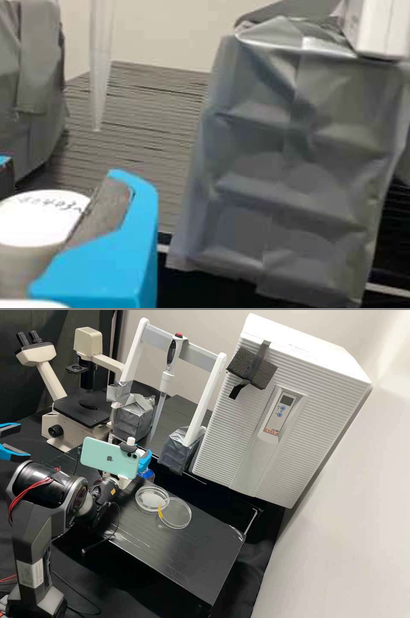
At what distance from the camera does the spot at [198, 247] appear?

Approximately 24.8 cm.

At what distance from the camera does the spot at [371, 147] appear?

Approximately 21.7 cm.

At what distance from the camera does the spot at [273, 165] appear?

Approximately 22.7 cm.

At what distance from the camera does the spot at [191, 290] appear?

Approximately 30.0 cm.

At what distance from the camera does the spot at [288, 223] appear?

Approximately 23.6 cm.

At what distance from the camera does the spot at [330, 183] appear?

Approximately 22.5 cm.

